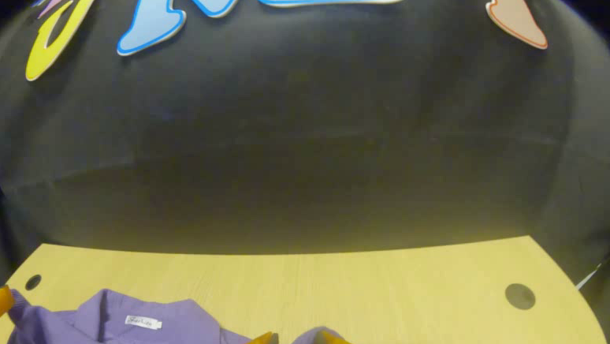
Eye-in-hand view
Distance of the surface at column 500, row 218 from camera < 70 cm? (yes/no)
Yes.
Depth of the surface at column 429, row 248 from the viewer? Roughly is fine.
About 32 cm.
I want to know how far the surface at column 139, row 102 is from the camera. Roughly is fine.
About 26 cm.
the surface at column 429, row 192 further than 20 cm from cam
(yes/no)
Yes.
